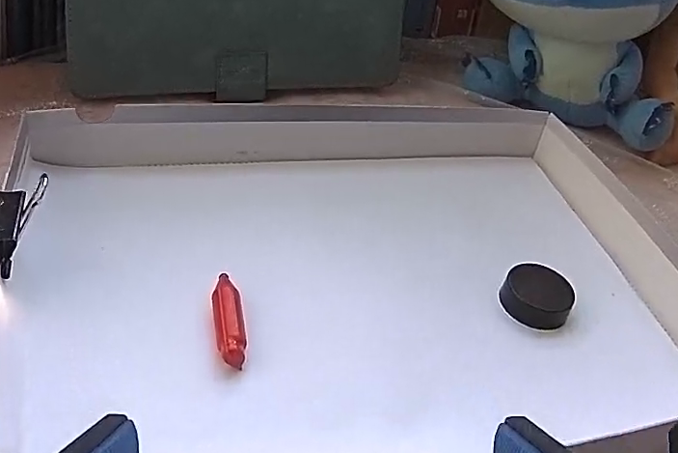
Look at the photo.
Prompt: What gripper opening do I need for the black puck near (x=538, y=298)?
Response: about 3.3 cm

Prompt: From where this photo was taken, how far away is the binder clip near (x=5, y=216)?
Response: about 26.6 cm

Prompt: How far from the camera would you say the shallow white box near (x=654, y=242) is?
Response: about 33.1 cm

